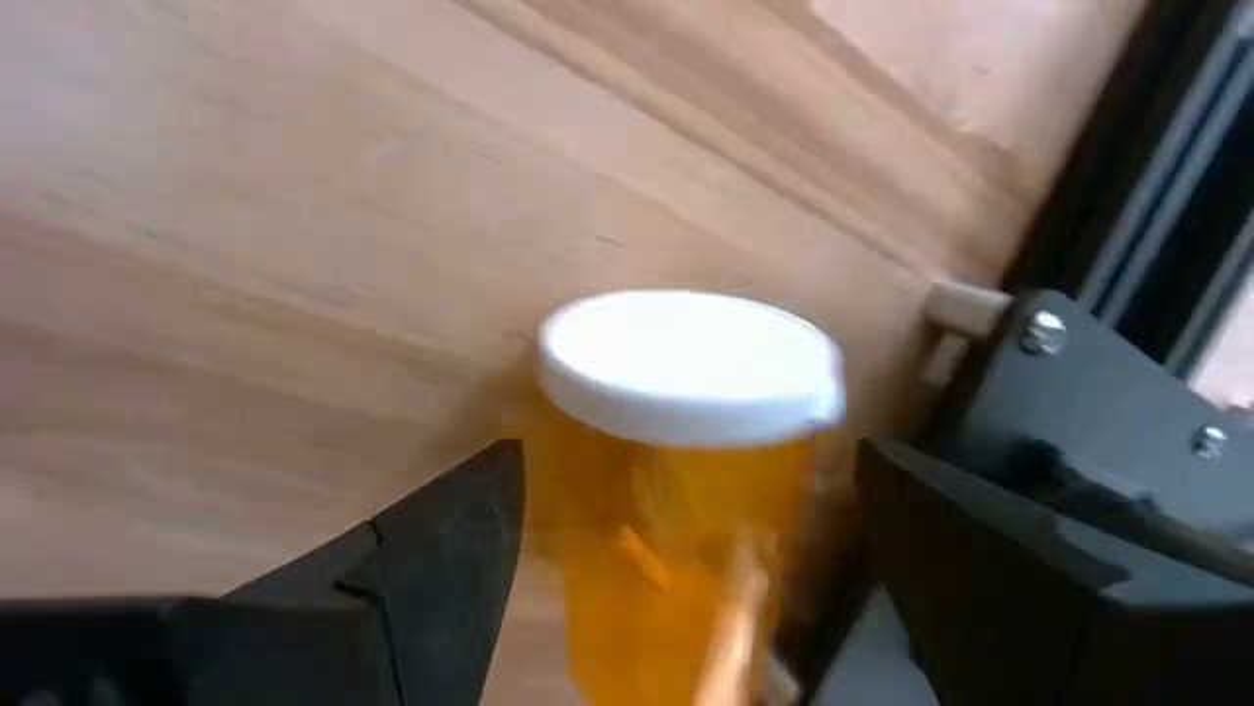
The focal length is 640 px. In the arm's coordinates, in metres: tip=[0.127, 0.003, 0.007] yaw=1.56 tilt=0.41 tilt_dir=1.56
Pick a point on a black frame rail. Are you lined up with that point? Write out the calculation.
Black frame rail: pixel (1092, 197)
Where the gripper would land: (677, 436)
Gap right in the image ≈ 0.111 m
Gap up in the image ≈ 0.039 m
Image right, in the arm's axes = (cos(yaw), sin(yaw)) = (cos(1.56), sin(1.56)) = (0.011, 1.000)
Image up, in the arm's axes = (-sin(yaw), cos(yaw)) = (-1.000, 0.011)
Move = gap right × image right + gap up × image up = 0.111 × (0.011, 1.000) + 0.039 × (-1.000, 0.011) = (-0.038, 0.111) m
Goal = tip + move = (0.127, 0.003) + (-0.038, 0.111) = (0.089, 0.114) m
Length of the move = √((-0.038)² + 0.111²) = 0.117 m
Lined up (within 0.02 m)? 0.117 ≥ 0.02, so no
